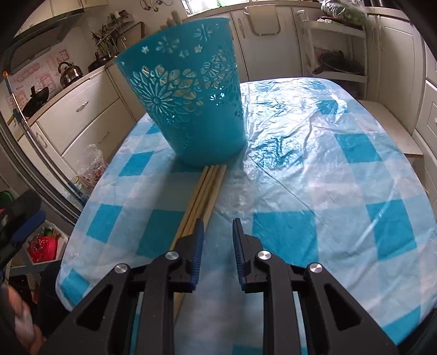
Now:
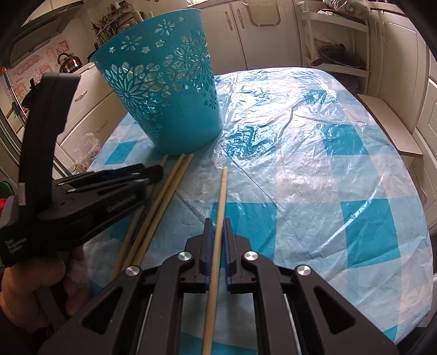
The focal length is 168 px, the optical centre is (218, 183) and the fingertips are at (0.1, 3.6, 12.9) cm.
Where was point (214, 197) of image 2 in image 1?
[253, 207]
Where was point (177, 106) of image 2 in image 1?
[209, 116]
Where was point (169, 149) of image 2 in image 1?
[196, 160]
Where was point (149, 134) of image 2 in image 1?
[174, 144]
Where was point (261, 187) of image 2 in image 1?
[296, 196]
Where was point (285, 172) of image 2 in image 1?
[315, 181]
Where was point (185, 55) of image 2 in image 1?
[220, 64]
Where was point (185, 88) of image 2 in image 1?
[219, 97]
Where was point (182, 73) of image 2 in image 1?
[218, 82]
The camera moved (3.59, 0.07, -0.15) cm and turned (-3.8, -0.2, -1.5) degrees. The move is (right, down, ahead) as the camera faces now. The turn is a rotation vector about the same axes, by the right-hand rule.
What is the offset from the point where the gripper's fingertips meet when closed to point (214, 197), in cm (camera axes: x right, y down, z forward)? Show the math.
In image 1: (253, 207)
Lens distortion: small
With the camera's turn undone = (253, 207) rotated by (3.8, 0.2, 1.5) degrees = (253, 197)
Parallax in x = 253 - 214 = 39 px
Pixels from centre = 253 - 218 = 35 px
Depth = (focal length * move right - pixels from centre * move ahead) / parallax = (168 * 3.59 - 35 * (-0.15)) / 39 = (603.12 - (-5.25)) / 39 = 608.37 / 39 = 15.6 cm
Right of the camera = (x - centre x) * depth / focal length = (214 - 218) * 15.6 / 168 = -0.4 cm
Down from the camera = (y - centre y) * depth / focal length = (197 - 183) * 15.6 / 168 = 1.3 cm
Offset = (right, down, depth) - fingertips = (-0.4, 1.3, 15.6) - (0.1, 3.6, 12.9) = (-0.5, -2.3, 2.7) cm
Between the fingers? no
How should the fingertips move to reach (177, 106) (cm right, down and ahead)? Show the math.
In image 1: (209, 116)
Lens distortion: too large to triangulate
Depth by eye: about 15.5 cm
Right of the camera: about -4.2 cm
Down from the camera: about -7.8 cm
Offset = (right, down, depth) - fingertips = (-4.2, -7.8, 15.5) - (0.1, 3.6, 12.9) = (-4.3, -11.4, 2.6) cm
Between the fingers? no
